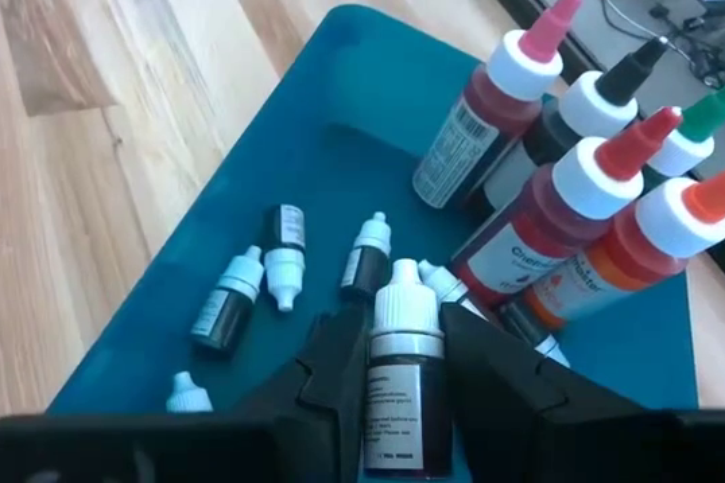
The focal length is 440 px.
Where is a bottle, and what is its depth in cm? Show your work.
Pixel: (496, 108)
Endpoints: (469, 81), (533, 119)
Span in pixels = √((533 − 469)² + (119 − 81)²) = 74 px
Actual span ≈ 3.2 cm
Distance from the camera = focal length × actual span / span in pixels = 440 × 3.2 / 74 = 19.0 cm
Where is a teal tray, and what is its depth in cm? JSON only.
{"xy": [334, 141], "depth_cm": 25.0}
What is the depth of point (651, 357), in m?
0.173
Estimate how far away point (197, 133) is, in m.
0.231
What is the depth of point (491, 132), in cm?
19.2
